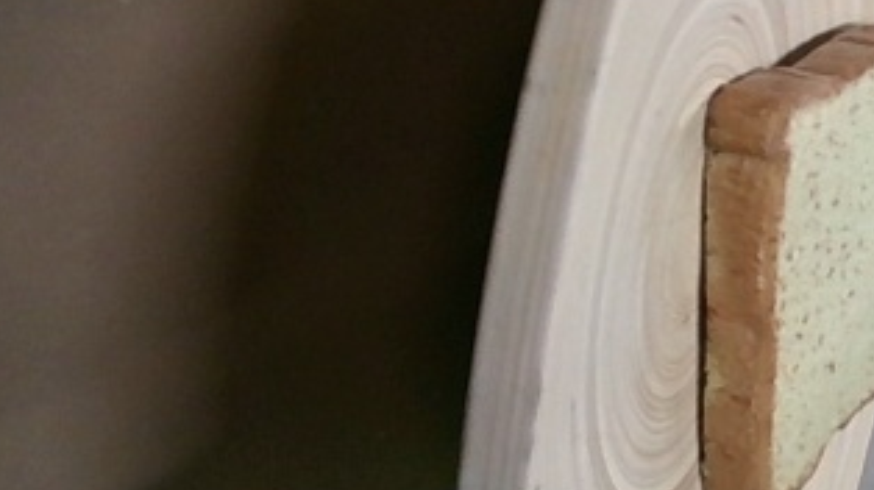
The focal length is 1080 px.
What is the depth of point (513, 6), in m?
0.190
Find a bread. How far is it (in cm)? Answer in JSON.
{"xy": [841, 240], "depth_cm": 25.9}
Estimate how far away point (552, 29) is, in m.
0.106
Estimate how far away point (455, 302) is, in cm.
19.4
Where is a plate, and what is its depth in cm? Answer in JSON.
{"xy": [744, 6], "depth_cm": 23.0}
